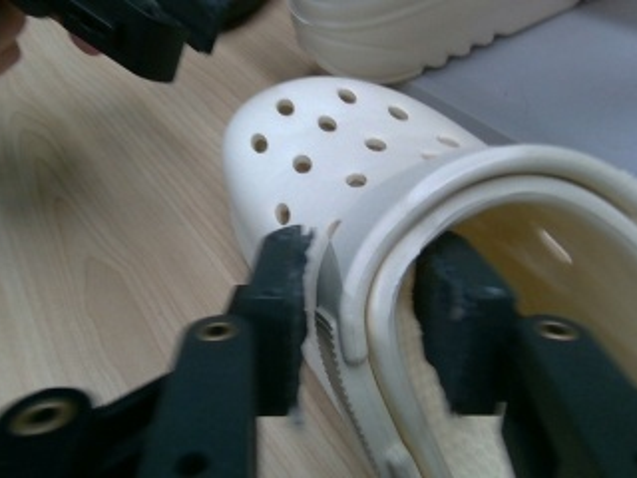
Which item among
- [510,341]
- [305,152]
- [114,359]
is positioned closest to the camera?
[510,341]

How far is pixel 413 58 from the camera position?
224mm

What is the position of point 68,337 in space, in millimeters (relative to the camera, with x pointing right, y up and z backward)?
(-121, -48, -210)

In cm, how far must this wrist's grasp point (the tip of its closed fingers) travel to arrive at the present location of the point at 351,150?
4.4

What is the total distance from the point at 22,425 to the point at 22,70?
40.4 centimetres

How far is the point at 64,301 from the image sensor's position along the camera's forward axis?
22.3cm

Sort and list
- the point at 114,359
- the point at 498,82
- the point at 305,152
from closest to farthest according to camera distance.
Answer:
the point at 305,152
the point at 114,359
the point at 498,82

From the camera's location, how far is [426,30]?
0.216m

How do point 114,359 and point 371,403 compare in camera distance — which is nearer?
point 371,403

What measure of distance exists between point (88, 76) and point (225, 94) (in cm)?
12.9

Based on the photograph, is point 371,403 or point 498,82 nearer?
point 371,403

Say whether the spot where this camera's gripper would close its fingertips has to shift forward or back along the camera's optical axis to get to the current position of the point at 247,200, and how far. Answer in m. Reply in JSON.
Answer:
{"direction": "forward", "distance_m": 0.033}

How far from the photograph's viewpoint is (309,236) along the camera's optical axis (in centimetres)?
10.4

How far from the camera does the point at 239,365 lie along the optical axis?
61 millimetres

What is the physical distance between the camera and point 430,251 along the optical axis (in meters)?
0.086

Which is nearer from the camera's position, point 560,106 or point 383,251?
point 383,251

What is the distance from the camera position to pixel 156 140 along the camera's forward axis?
0.275 meters

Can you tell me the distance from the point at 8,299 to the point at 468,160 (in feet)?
0.822

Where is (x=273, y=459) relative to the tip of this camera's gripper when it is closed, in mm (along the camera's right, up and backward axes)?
(-27, -76, -49)

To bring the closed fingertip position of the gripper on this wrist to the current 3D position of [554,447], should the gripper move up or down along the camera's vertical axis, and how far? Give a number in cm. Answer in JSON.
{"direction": "down", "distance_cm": 2.1}

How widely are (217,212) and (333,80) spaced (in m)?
0.097

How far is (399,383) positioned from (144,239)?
0.182 meters

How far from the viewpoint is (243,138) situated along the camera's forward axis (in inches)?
6.42

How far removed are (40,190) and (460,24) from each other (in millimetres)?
267

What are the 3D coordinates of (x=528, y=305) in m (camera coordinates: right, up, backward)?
(0.053, -0.017, -0.107)

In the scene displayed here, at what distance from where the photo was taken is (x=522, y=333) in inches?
2.67

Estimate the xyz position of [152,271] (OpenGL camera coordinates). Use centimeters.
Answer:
(-8.4, -1.7, -22.0)
